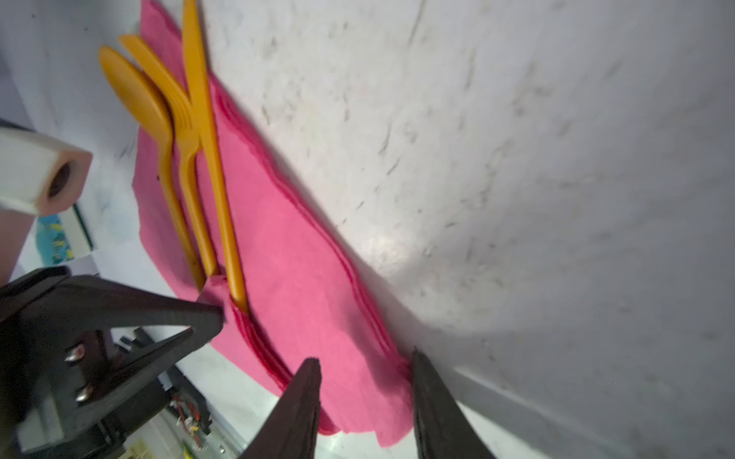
Q: In this frame, does nudging the fork at (185, 129) right put more distance between it and the gripper? Format: JSON
A: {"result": false}
Q: Relative to the fork at (185, 129), how far left/right, up/down and forward/back is the spoon at (134, 88), using the camera's directions? (in centimetres) Count right and down and forward as positive. Format: JSON
A: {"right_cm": -3.2, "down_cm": -2.3, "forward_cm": 0.8}
